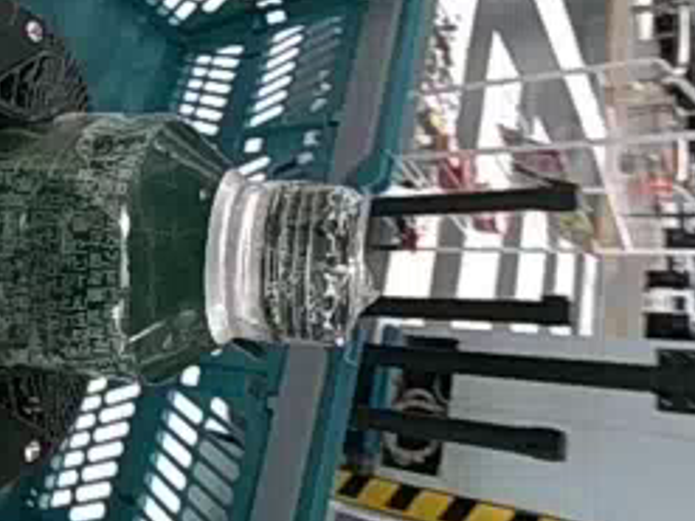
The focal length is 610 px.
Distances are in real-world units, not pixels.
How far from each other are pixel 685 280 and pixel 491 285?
241.53 inches

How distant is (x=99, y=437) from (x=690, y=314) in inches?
360.64

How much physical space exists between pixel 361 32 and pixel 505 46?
3643 mm

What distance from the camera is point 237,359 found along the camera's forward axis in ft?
1.240

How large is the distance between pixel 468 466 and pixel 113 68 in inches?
71.49

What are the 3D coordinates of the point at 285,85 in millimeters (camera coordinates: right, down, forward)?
(-47, -131, 451)

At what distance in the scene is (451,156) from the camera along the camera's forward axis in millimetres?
1857

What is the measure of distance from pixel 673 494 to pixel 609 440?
204 mm

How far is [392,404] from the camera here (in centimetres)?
224.4

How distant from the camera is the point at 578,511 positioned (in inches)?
71.07

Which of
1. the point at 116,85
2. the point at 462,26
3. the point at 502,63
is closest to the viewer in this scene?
the point at 116,85

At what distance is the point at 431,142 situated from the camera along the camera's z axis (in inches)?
81.60

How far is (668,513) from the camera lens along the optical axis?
171.5 cm

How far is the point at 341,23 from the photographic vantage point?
0.445m

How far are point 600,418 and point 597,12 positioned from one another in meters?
5.284

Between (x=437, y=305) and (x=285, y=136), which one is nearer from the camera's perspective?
(x=285, y=136)

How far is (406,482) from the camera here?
2090 mm

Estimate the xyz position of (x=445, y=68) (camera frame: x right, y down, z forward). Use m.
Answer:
(0.482, -0.952, 3.028)

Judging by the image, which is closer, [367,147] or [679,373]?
[367,147]

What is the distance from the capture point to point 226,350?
0.386 m

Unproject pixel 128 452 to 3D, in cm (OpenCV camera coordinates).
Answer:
(-14.7, 12.7, 40.3)

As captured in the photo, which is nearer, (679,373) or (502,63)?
(679,373)

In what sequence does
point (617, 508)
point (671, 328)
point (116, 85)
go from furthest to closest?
point (671, 328) → point (617, 508) → point (116, 85)
